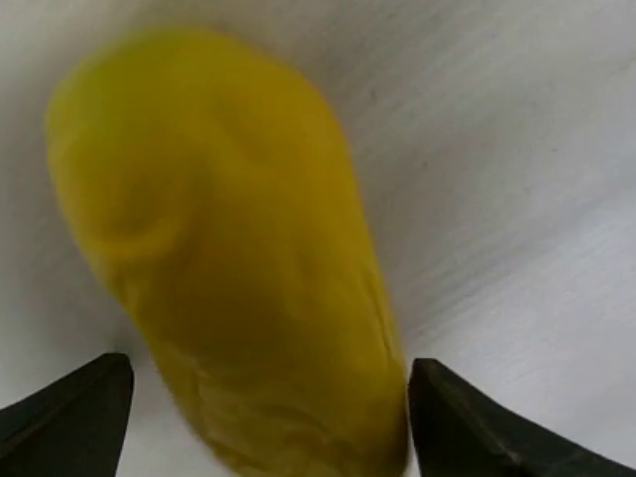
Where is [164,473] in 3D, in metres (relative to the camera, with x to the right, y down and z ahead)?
(-0.046, 0.070, 0.178)

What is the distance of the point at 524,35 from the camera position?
118 mm

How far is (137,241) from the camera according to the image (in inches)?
3.81

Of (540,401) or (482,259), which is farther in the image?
(540,401)

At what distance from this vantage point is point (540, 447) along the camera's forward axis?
0.088 m

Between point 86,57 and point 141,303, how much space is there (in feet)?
0.135

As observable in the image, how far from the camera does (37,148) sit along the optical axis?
11.0cm

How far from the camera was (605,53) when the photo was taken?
124 mm

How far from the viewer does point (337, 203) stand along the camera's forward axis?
106 millimetres

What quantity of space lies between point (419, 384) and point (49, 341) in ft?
0.277

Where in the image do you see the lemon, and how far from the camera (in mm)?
(232, 263), 99 mm

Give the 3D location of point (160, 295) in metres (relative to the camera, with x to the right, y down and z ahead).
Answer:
(-0.026, 0.009, 0.101)

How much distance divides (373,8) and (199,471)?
138 mm

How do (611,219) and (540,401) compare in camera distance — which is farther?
(540,401)

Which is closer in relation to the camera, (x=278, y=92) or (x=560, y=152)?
(x=278, y=92)

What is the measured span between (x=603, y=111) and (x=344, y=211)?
0.063 metres

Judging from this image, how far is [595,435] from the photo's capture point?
0.218 meters

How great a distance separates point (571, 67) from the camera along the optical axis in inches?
4.89
